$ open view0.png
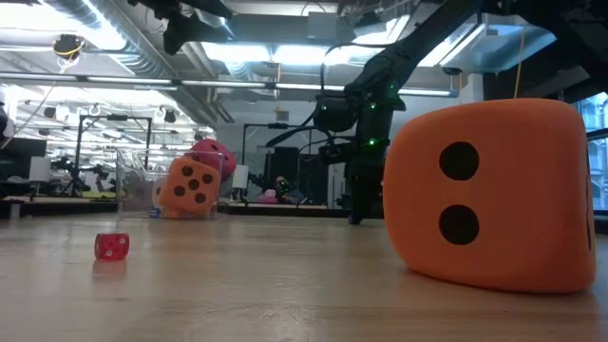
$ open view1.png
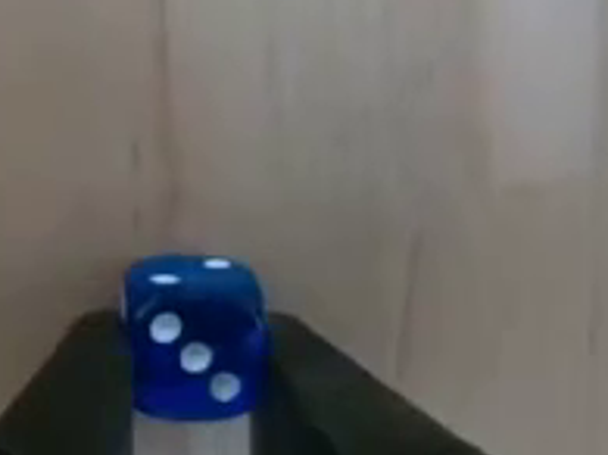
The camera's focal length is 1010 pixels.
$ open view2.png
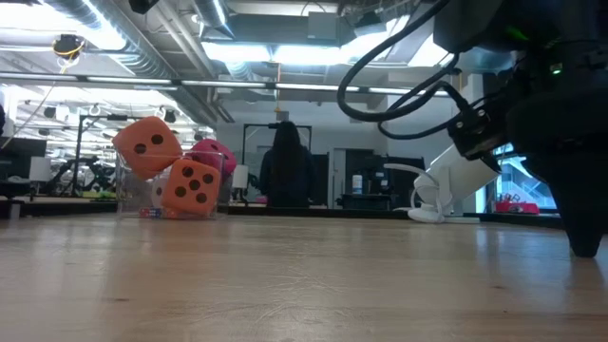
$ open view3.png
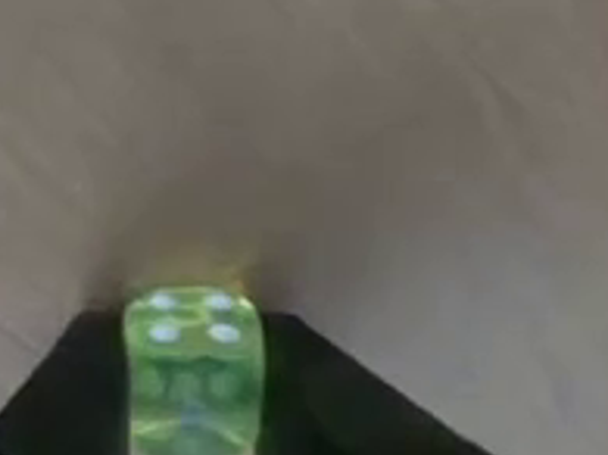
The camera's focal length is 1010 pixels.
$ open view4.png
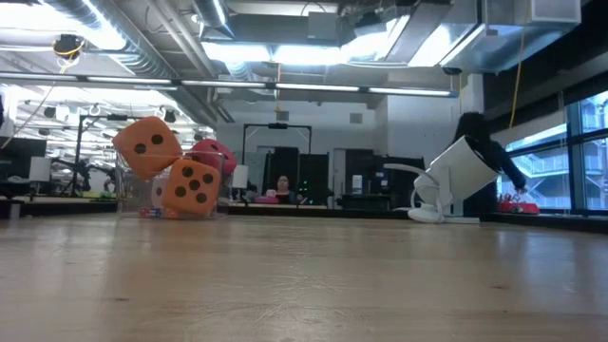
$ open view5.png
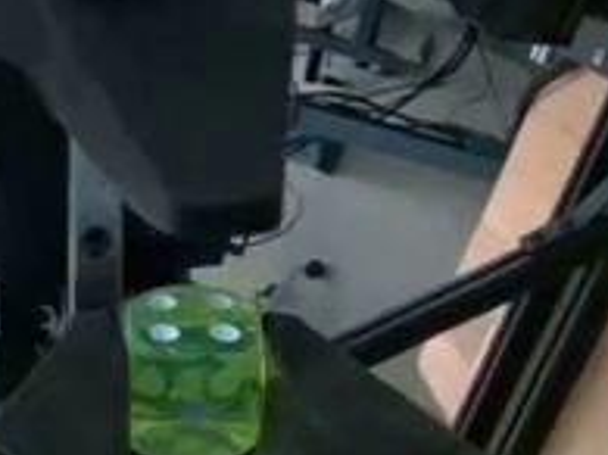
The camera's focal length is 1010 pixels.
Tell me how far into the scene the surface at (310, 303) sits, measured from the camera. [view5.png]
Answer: around 3.413 m
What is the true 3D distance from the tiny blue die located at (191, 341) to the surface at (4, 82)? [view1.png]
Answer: around 0.031 m
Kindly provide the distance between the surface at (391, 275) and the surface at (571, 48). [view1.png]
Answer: around 0.029 m
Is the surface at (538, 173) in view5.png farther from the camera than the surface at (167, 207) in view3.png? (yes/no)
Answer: yes
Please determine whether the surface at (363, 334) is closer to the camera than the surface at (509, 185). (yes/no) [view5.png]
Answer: yes
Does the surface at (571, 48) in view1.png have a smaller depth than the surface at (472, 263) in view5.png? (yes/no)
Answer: yes
